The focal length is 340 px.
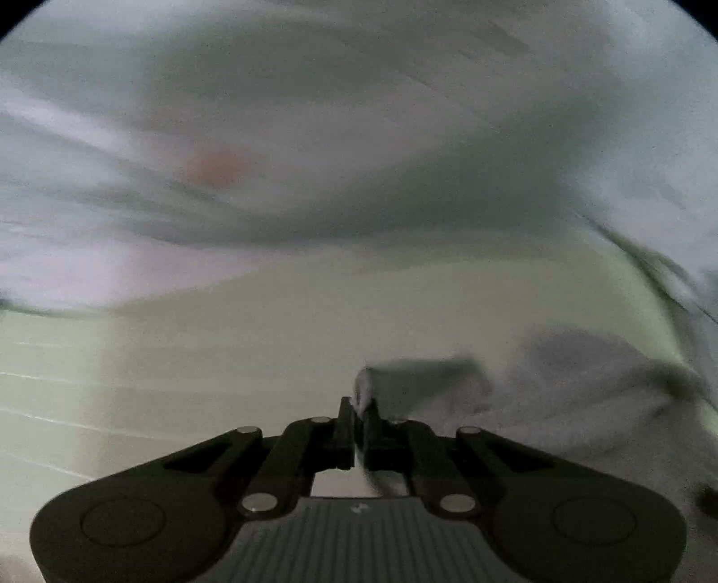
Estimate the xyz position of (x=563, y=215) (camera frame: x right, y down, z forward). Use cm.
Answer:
(27.9, -12.6, 37.1)

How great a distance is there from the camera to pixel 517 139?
276 millimetres

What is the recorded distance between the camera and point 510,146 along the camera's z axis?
0.932 ft

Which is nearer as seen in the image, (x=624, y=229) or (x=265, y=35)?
(x=265, y=35)

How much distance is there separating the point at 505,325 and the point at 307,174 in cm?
24.2

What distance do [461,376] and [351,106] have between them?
251 millimetres

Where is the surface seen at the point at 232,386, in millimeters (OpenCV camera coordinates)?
(-105, 66, 264)

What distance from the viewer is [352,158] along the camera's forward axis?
28.2 cm

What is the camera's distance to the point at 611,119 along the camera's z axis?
0.787 feet

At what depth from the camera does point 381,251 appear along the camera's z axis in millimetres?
356

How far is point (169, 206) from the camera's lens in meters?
0.285

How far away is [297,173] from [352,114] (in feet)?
0.246

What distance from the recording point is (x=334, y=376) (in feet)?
0.894

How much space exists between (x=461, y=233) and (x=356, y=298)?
0.149 metres

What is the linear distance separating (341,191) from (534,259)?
25.4 centimetres

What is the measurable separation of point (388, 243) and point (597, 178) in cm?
29.7

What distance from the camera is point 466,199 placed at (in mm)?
336

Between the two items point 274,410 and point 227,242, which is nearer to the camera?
point 274,410

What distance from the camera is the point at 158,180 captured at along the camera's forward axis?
264mm

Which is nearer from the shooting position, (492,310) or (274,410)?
(274,410)

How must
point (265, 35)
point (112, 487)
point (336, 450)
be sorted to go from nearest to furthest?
point (112, 487), point (336, 450), point (265, 35)

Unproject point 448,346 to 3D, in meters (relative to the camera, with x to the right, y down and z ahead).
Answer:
(0.083, 0.034, 0.292)

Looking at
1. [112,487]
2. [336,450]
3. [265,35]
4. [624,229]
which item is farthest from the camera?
[624,229]
